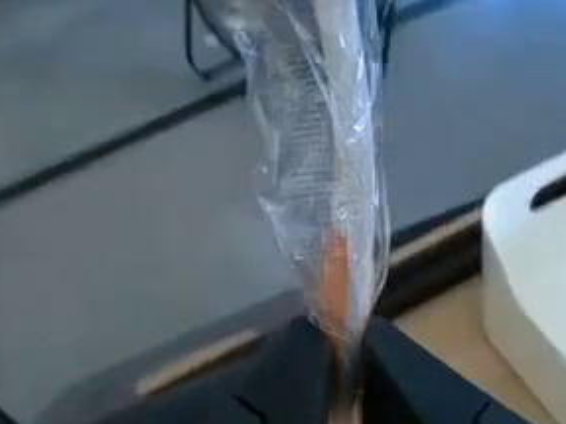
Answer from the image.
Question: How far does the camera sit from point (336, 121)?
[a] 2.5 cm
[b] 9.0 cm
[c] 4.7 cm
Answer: [b] 9.0 cm

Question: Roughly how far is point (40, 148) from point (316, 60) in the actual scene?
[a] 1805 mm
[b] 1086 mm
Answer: [a] 1805 mm

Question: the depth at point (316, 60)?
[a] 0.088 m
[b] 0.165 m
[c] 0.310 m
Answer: [a] 0.088 m

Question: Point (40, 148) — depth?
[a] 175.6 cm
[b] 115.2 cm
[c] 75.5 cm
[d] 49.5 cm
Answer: [a] 175.6 cm

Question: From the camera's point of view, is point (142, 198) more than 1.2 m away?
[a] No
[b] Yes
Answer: [b] Yes

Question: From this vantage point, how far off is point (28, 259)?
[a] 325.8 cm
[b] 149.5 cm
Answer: [b] 149.5 cm

